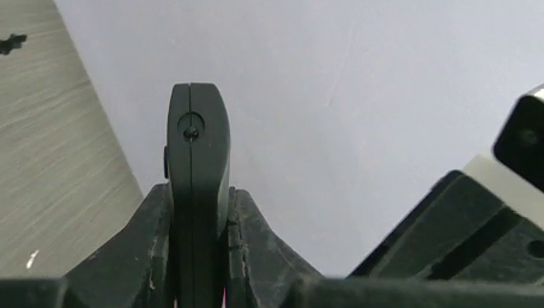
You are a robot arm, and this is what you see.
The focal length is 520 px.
Question: Checking: how far is the spot at (32, 150) from my camera right now? [mm] Use a full sentence.
Answer: The spot at (32, 150) has a depth from the camera of 560 mm.

Question: Which is nearer in depth, the spot at (296, 73) or the black remote at (197, 132)? Use a full sentence.
Answer: Of the spot at (296, 73) and the black remote at (197, 132), the camera is closer to the black remote at (197, 132).

Question: What's the range from the camera to the spot at (251, 278)? [mm] Use a full sentence.
Answer: The spot at (251, 278) is at a depth of 81 mm.

Question: Can you tell how far the spot at (298, 59) is from the camera? [mm] Use a full sentence.
Answer: The distance between the lens and the spot at (298, 59) is 736 mm.

